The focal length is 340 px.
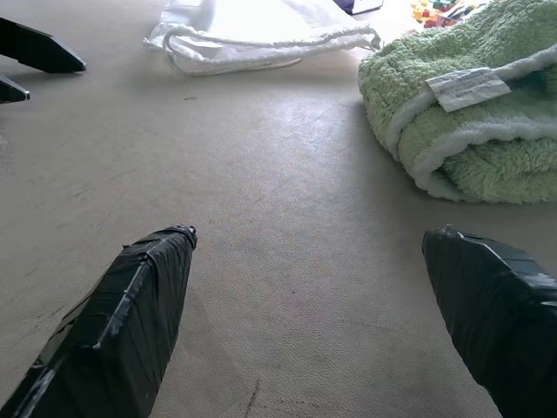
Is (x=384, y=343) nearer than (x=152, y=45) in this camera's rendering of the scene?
Yes

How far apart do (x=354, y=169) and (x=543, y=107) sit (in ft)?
0.264

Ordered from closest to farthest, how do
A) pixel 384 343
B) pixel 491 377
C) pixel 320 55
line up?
pixel 491 377 → pixel 384 343 → pixel 320 55

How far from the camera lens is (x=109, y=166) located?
0.556ft

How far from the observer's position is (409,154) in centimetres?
15.1

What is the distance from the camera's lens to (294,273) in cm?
12.8

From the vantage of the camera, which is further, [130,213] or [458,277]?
[130,213]

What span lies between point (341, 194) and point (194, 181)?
0.070 m

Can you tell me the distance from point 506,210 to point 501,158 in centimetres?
3.1

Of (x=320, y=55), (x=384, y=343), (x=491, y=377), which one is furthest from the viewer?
(x=320, y=55)

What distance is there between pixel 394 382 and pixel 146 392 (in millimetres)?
70

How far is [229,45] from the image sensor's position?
26.4cm

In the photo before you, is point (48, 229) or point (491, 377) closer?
point (491, 377)

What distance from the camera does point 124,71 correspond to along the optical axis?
0.254 m

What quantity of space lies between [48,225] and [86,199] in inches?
0.73

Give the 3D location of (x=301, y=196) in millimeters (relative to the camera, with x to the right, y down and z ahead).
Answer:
(13, -6, 158)

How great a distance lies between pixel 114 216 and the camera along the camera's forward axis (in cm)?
14.4

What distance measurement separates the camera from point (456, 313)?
80mm

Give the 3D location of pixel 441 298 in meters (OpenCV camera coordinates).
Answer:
(0.043, 0.023, 0.088)

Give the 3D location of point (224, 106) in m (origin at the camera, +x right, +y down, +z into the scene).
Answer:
(-0.031, -0.065, 0.216)

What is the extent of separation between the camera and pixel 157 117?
20.5 cm

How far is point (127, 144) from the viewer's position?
18.4cm

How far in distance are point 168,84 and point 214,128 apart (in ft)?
0.225
